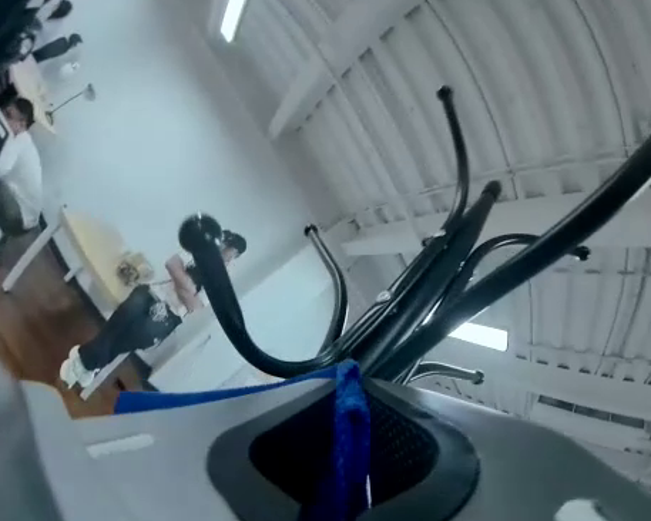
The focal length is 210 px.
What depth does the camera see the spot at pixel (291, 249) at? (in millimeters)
2525 mm

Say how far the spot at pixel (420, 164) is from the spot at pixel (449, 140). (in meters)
0.322 m

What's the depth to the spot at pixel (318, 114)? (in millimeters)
2020 mm

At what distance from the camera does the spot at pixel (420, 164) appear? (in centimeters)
157.4 cm

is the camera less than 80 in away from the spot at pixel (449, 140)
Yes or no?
Yes

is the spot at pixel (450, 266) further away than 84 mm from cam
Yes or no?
Yes

